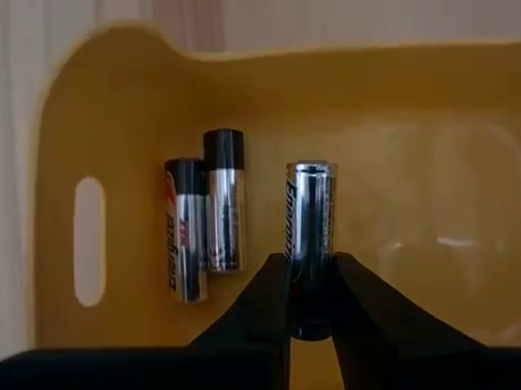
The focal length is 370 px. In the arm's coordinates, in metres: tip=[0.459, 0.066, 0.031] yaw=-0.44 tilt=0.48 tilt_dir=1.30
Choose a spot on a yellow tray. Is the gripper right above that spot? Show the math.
Yellow tray: pixel (473, 134)
Going straight down, the gripper lands at: (308, 268)
Offset right in the image ≈ 0.059 m
Offset up in the image ≈ 0.046 m
Image right, in the arm's axes = (cos(yaw), sin(yaw)) = (cos(-0.44), sin(-0.44)) = (0.905, -0.426)
Image up, in the arm's axes = (-sin(yaw), cos(yaw)) = (0.426, 0.905)
Move = offset right · image right + offset up · image up = 0.059 · (0.905, -0.426) + 0.046 · (0.426, 0.905) = (0.073, 0.016) m
New position = tip + move = (0.459, 0.066) + (0.073, 0.016) = (0.532, 0.082) m
Distance to move = √(0.073² + 0.016²) = 0.075 m
Lined up (within 0.02 m)? 0.075 ≥ 0.02, so no
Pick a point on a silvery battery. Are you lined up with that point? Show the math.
Silvery battery: pixel (310, 175)
Going straight down, the gripper lands at: (308, 268)
Offset right in the image ≈ 0.001 m
Offset up in the image ≈ 0.027 m
Image right, in the arm's axes = (cos(yaw), sin(yaw)) = (cos(-0.44), sin(-0.44)) = (0.905, -0.426)
Image up, in the arm's axes = (-sin(yaw), cos(yaw)) = (0.426, 0.905)
Move = offset right · image right + offset up · image up = 0.001 · (0.905, -0.426) + 0.027 · (0.426, 0.905) = (0.012, 0.024) m
New position = tip + move = (0.459, 0.066) + (0.012, 0.024) = (0.471, 0.090) m
Distance to move = √(0.012² + 0.024²) = 0.027 m
Lined up (within 0.02 m)? 0.027 ≥ 0.02, so no
